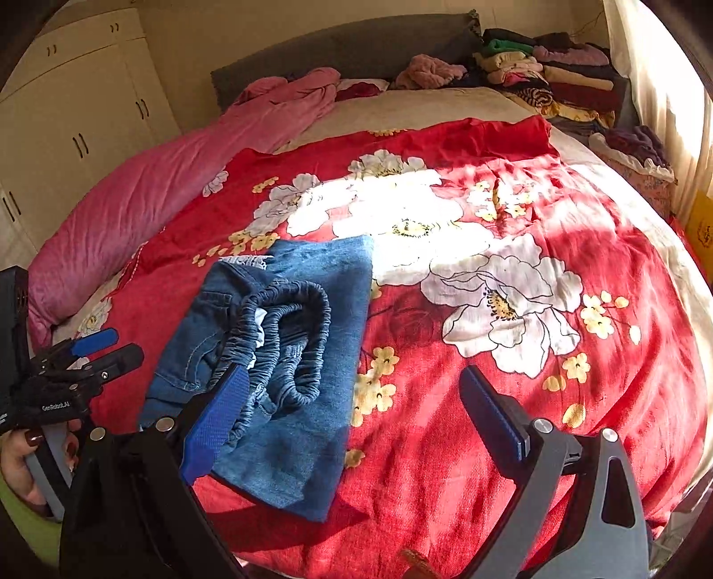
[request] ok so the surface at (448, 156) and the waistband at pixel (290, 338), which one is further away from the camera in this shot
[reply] The farther one is the surface at (448, 156).
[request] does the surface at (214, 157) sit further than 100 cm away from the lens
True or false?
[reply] False.
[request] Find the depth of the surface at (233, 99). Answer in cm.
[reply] It's 169.3 cm away.
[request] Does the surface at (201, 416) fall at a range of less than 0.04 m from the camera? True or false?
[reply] False.
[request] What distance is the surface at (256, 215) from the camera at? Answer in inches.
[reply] It's about 15.5 in away.
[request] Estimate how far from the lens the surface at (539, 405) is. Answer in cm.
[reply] It's 13.8 cm away.
